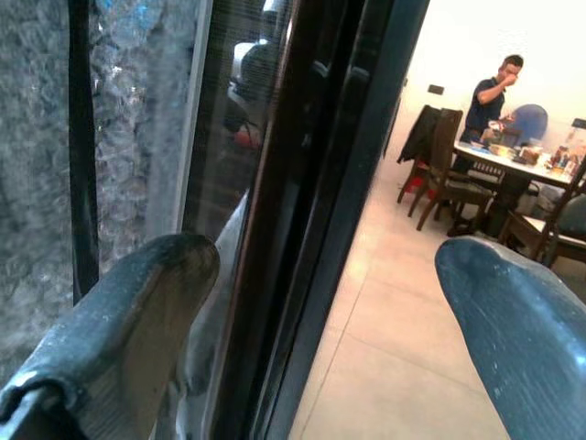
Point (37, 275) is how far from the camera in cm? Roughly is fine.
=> around 14 cm
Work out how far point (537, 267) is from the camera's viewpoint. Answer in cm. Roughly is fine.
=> around 7 cm
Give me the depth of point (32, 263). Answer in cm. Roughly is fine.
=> around 14 cm
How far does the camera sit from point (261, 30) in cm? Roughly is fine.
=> around 12 cm
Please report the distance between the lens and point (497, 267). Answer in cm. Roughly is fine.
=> around 8 cm
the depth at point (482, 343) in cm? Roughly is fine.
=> around 8 cm
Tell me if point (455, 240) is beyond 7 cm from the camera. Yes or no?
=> yes
